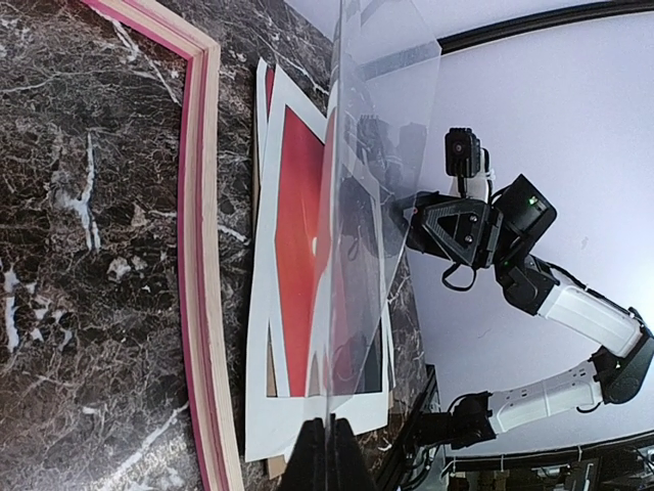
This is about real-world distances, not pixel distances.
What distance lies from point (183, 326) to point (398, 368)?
1.411ft

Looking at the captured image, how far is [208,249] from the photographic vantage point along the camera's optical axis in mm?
222

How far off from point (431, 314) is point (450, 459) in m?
0.404

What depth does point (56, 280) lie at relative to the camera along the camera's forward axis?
0.145m

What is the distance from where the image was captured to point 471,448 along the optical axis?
0.724m

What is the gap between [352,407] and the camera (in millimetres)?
380

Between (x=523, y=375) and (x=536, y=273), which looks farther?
(x=523, y=375)

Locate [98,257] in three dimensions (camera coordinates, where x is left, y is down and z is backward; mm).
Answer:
(123, 6, -170)

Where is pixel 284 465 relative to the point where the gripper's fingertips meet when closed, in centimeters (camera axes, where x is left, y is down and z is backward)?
(3.1, 13.1, -16.4)

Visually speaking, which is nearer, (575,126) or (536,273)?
(536,273)

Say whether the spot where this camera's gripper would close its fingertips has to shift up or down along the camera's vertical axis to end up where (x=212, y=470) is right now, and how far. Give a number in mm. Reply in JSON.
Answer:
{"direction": "down", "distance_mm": 93}

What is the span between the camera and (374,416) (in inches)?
16.91

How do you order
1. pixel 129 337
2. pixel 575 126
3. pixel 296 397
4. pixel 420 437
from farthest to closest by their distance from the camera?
pixel 575 126
pixel 420 437
pixel 296 397
pixel 129 337

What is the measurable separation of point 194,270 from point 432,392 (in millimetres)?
674

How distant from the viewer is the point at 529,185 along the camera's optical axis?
36.3cm

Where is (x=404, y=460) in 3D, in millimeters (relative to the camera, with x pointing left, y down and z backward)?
(-141, 352, -491)

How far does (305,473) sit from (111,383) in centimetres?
14.9

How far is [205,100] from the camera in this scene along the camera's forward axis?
24.2 cm

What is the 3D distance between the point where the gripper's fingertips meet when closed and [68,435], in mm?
140

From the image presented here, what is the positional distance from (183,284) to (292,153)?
205mm

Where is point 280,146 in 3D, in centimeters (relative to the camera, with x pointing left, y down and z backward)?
(3.8, -10.1, -34.6)

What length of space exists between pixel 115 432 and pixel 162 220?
0.135m

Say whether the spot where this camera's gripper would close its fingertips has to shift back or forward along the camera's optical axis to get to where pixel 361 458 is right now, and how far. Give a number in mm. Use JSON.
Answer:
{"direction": "back", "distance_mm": 24}

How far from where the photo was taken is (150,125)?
8.46 inches

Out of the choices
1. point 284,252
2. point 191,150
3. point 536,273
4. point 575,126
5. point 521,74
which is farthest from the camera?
point 521,74

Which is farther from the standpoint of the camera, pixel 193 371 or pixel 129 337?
pixel 193 371

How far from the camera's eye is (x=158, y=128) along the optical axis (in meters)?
0.222
